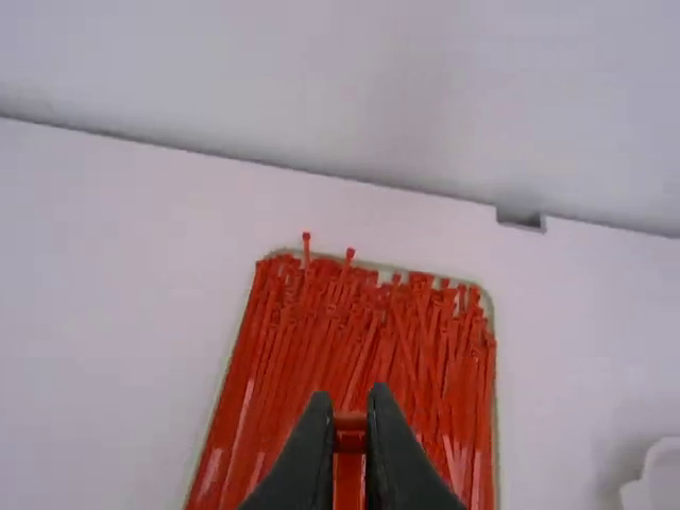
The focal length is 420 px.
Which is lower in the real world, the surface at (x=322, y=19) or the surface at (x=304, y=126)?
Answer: The surface at (x=304, y=126)
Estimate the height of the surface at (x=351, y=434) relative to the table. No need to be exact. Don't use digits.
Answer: Three hundred thirteen millimetres
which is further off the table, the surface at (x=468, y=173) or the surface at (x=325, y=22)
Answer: The surface at (x=325, y=22)
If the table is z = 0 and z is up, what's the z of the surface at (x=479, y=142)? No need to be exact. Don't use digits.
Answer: Seventy-nine millimetres
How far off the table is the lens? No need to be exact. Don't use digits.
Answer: Four hundred two millimetres
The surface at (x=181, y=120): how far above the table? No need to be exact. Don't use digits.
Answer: Twenty-eight millimetres
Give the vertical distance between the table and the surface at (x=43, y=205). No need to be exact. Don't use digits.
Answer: Zero millimetres
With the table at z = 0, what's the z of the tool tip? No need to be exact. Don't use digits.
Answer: Three hundred four millimetres
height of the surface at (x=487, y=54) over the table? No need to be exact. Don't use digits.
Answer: One hundred eighty-three millimetres
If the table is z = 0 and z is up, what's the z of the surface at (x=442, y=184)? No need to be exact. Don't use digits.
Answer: Zero millimetres
